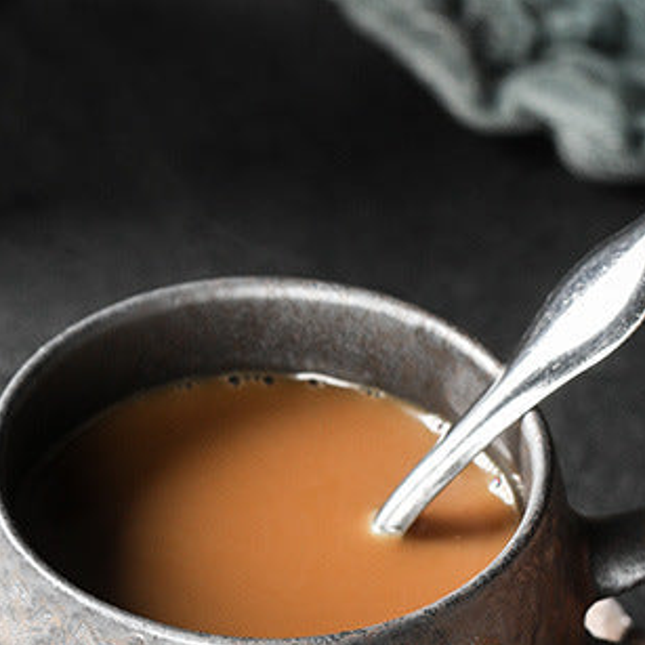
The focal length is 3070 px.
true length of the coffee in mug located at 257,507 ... 71 mm.
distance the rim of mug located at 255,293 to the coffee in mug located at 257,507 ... 33 mm.
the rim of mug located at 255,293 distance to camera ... 447 mm.
